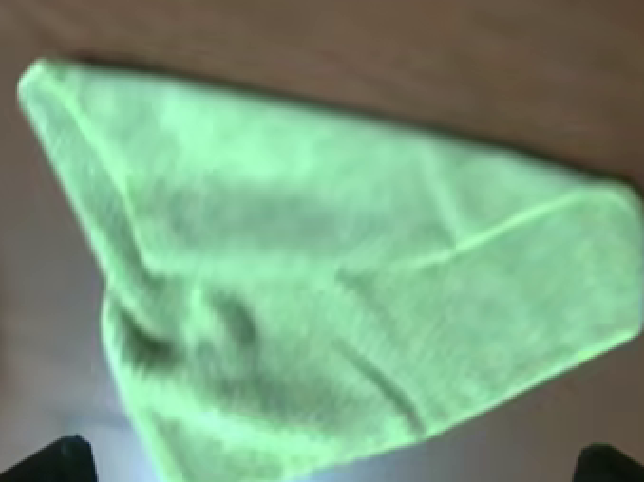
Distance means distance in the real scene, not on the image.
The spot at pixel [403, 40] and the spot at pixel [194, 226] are fifteen centimetres apart.
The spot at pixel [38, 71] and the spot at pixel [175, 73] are nine centimetres apart.
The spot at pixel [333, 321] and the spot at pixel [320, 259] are three centimetres apart.
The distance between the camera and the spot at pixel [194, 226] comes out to thirty-six centimetres.
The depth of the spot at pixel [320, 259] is thirty-four centimetres.
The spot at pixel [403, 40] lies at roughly thirty-two centimetres from the camera.
